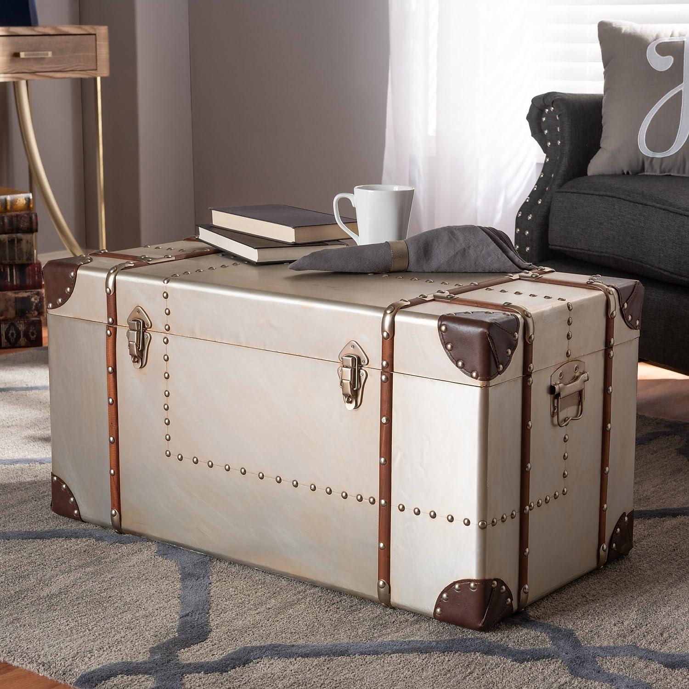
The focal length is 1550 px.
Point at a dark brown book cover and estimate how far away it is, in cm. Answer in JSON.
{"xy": [282, 214], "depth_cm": 240.7}
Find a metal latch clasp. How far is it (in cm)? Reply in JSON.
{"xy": [352, 374], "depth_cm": 199.9}
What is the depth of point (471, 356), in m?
1.908
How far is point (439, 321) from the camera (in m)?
1.932
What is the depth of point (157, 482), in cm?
222.3
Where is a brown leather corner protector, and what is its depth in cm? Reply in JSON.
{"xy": [475, 603], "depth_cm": 195.7}
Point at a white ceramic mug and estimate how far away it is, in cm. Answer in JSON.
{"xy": [378, 212], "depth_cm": 224.1}
